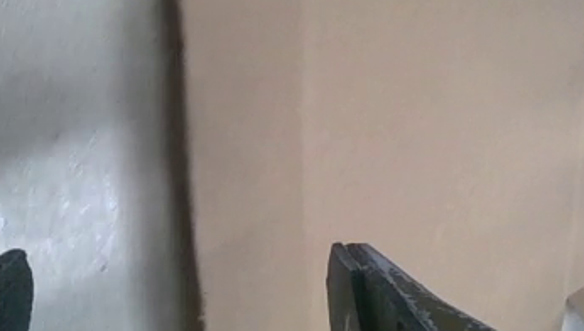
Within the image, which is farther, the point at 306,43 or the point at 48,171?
the point at 306,43

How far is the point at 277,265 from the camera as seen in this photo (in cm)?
23.0

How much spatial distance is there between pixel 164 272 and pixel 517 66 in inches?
6.96

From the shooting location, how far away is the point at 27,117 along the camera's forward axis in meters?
0.160

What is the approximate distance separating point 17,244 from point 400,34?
0.466 ft

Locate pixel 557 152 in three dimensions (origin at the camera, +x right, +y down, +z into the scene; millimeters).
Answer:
(121, -6, 343)

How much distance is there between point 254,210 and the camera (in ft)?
0.712

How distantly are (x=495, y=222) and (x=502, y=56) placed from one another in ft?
0.237

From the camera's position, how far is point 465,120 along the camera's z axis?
0.285 metres

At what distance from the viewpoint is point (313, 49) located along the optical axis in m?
0.217

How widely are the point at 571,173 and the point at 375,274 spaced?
258mm

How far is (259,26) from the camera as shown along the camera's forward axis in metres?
0.201

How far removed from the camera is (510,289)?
1.127 ft

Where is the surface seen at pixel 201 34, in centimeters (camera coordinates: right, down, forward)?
(-2.4, -3.4, 18.8)

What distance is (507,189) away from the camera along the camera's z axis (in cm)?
32.0

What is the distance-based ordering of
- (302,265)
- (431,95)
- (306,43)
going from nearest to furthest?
1. (306,43)
2. (302,265)
3. (431,95)

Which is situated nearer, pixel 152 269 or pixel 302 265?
pixel 152 269

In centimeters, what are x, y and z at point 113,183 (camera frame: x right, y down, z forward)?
(-4.5, 0.4, 18.1)

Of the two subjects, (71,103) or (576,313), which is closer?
(71,103)

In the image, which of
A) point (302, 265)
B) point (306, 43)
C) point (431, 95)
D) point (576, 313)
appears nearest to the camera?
point (306, 43)

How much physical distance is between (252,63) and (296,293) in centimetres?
8.0

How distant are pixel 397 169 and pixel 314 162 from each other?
0.143 ft

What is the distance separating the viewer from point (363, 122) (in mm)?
243
